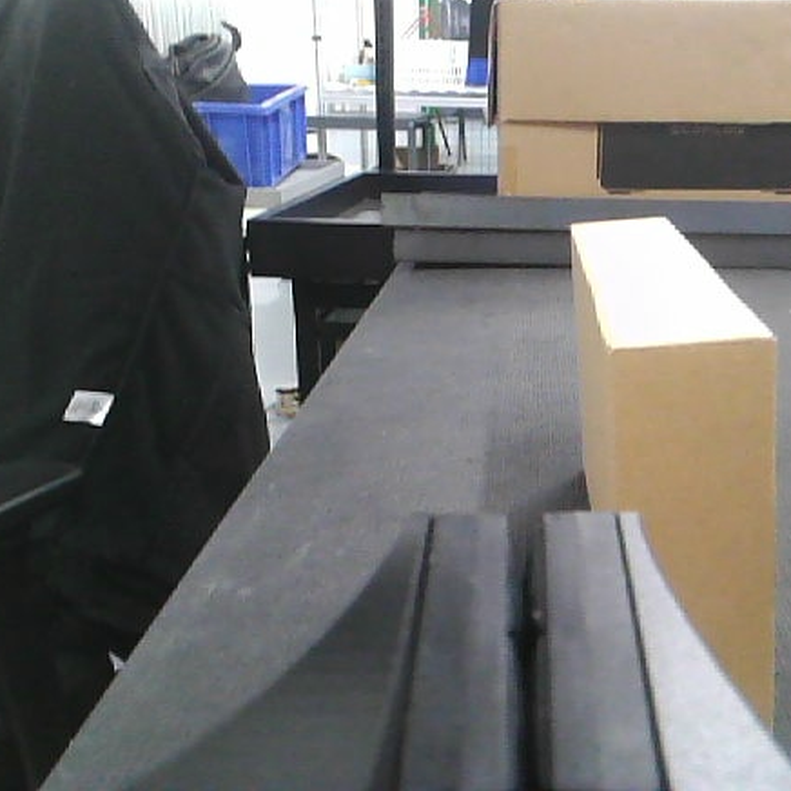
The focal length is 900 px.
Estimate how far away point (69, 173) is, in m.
0.890
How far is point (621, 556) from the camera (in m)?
0.100
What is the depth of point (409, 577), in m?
0.096
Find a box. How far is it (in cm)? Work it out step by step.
Position in the image: (626, 97)
Edges: (707, 197), (708, 1)
Apparent size = √((708 − 707)² + (197 − 1)²) = 196 px
Actual size ≈ 21.2 cm
Distance from the camera = focal length × actual size / apparent size = 900 × 21.2 / 196 = 97.3 cm
